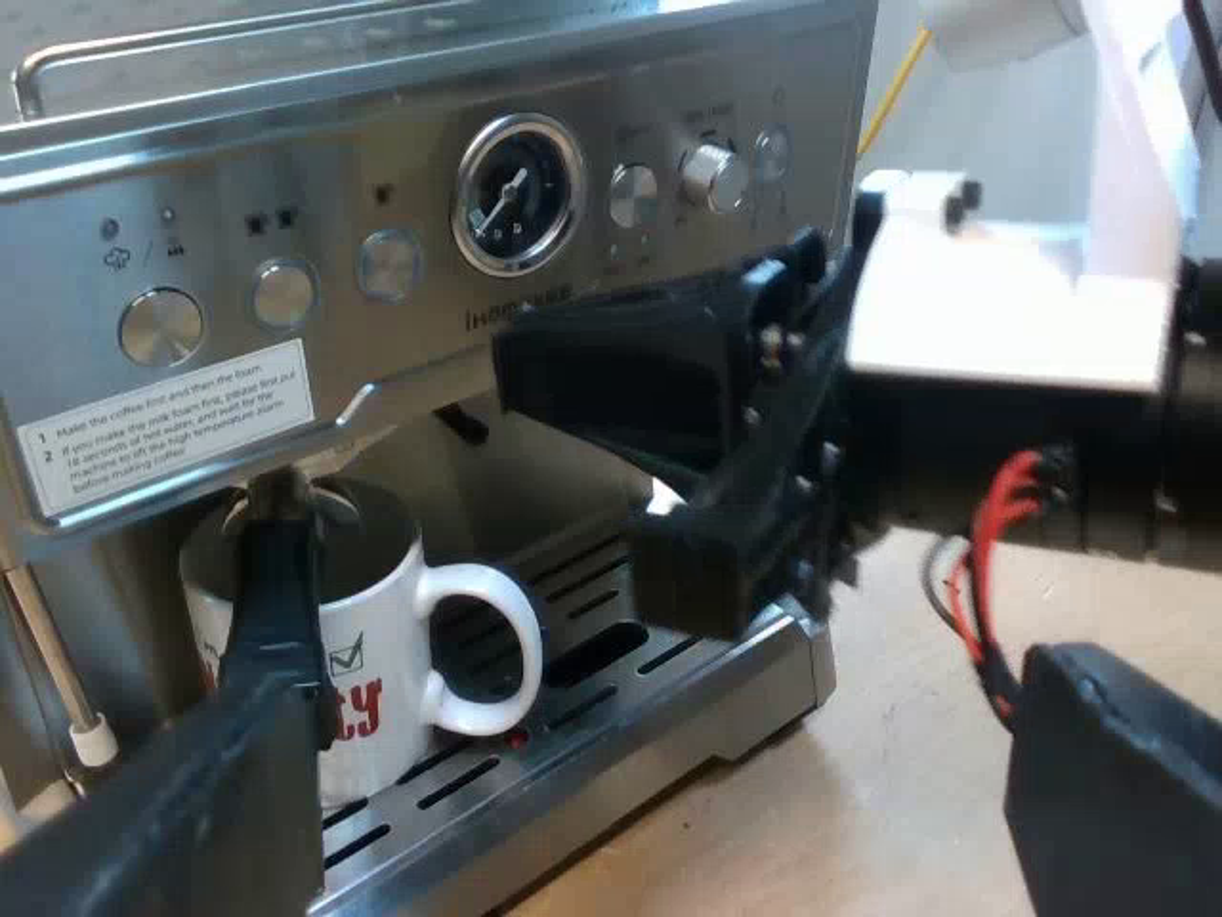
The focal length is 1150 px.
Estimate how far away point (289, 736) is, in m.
0.11
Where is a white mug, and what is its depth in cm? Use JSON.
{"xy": [379, 593], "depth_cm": 38.5}
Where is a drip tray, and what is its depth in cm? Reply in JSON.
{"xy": [638, 702], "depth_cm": 47.3}
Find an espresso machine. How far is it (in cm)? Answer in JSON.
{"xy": [264, 268], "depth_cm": 27.8}
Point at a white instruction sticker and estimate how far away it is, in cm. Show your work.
Position in the image: (96, 449)
Edges: (30, 473), (308, 383)
Span in pixels = √((308 − 30)² + (473 − 383)²) = 292 px
Physical span ≈ 6.8 cm
Distance = focal length × physical span / span in pixels = 1150 × 6.8 / 292 = 26.8 cm
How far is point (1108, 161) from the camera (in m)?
0.19
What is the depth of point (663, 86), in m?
0.34
